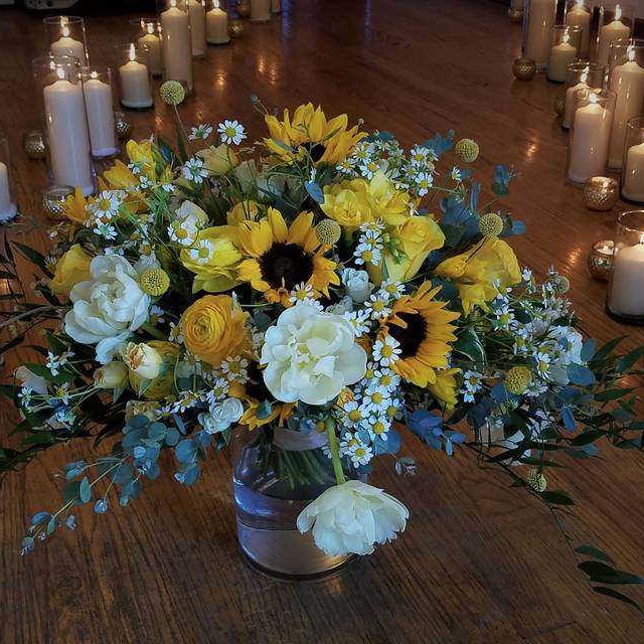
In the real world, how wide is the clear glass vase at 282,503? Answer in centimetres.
Approximately 10.3 centimetres.

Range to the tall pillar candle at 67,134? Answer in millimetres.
Approximately 1689 millimetres.

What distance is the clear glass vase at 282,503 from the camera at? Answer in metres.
Approximately 0.987 metres.

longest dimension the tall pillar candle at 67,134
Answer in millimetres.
Approximately 149 millimetres.

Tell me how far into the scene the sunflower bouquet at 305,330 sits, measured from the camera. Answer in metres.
Approximately 0.857 metres.

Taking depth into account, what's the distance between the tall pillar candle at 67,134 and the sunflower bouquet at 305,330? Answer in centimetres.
Approximately 90.2 centimetres.

